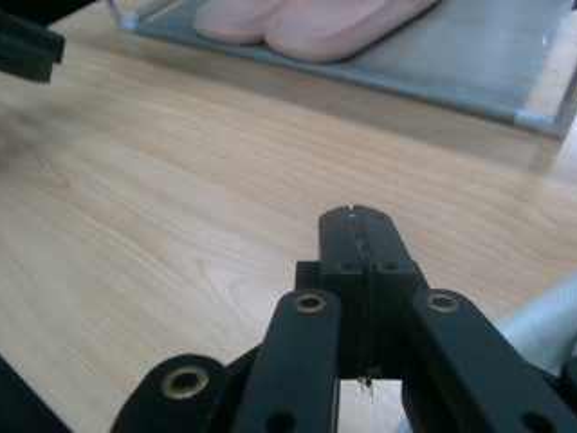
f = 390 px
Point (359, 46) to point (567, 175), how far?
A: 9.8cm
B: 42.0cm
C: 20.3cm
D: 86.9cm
C: 20.3cm
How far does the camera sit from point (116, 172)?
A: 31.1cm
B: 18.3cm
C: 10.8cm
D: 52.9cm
A: 31.1cm
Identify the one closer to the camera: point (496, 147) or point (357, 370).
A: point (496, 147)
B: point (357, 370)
B: point (357, 370)
